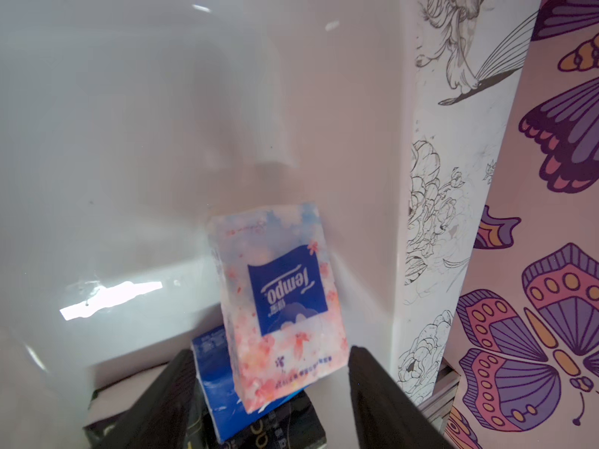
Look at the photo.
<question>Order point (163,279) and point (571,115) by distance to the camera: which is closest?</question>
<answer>Point (163,279)</answer>
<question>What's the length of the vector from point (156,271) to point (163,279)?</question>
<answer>Roughly 0.005 m</answer>
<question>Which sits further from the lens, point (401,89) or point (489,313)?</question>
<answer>Point (489,313)</answer>
